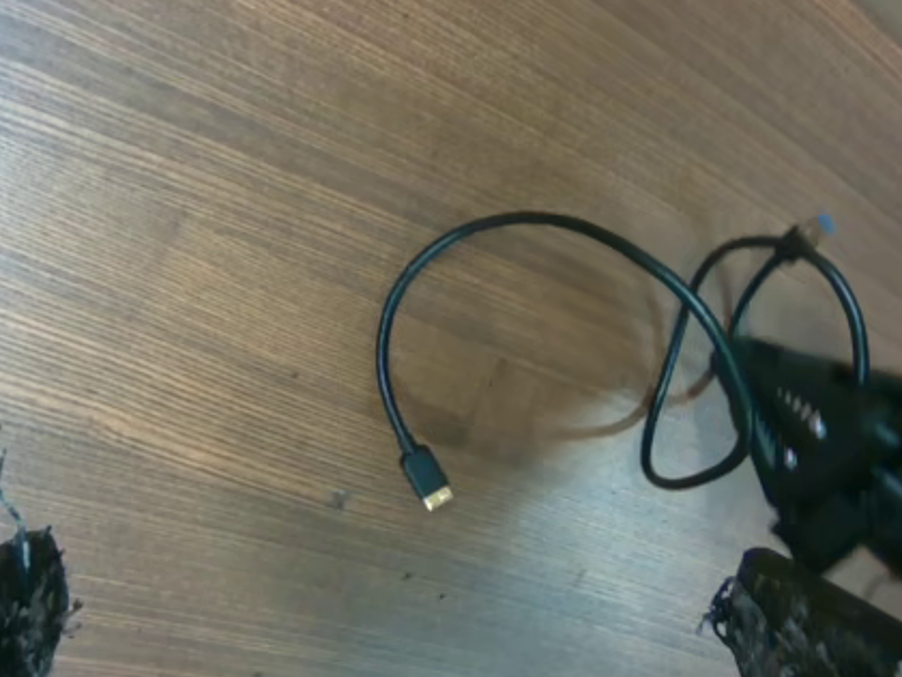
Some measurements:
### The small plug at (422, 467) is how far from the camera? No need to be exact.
34 centimeters from the camera.

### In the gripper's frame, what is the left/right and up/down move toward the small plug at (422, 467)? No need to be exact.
You'd move 1 centimeter to the right and 14 centimeters down.

